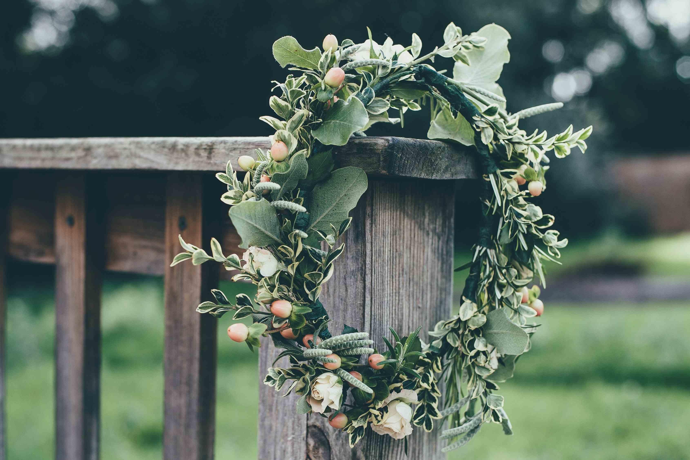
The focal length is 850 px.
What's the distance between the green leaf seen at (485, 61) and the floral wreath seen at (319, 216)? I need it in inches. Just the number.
7
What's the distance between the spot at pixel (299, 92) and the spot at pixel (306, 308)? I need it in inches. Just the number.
5
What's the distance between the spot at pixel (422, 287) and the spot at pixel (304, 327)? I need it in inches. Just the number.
5
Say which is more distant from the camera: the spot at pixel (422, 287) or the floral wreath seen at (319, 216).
spot at pixel (422, 287)
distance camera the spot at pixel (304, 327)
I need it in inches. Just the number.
21
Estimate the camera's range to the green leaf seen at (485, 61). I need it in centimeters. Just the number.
59
